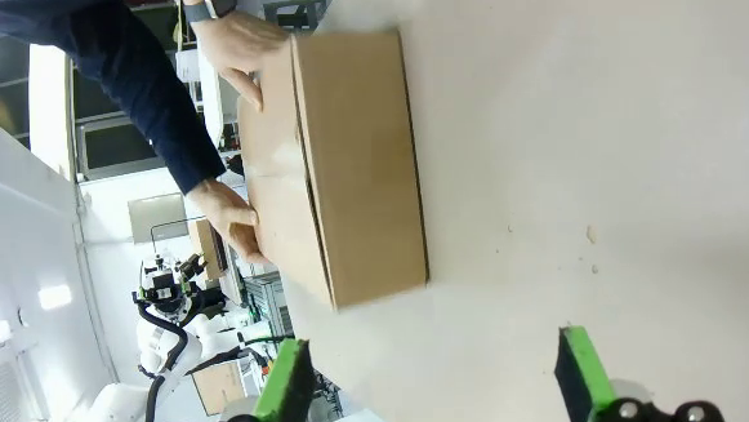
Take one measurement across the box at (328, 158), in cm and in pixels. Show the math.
True size: about 24.5 cm
Opposite edges: (313, 36), (347, 305)
Size in pixels = sqrt((347 - 313)^2 + (305 - 36)^2) = 271 px
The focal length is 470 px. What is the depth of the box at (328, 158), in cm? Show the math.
Depth = focal length * true size / size in pixels = 470 * 24.5 / 271 = 42.5 cm
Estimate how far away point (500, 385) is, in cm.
39.1
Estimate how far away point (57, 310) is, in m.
3.178
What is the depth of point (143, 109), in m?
0.610
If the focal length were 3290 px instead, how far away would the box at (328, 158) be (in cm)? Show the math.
Depth = focal length * true size / size in pixels = 3290 * 24.5 / 271 = 297.4 cm
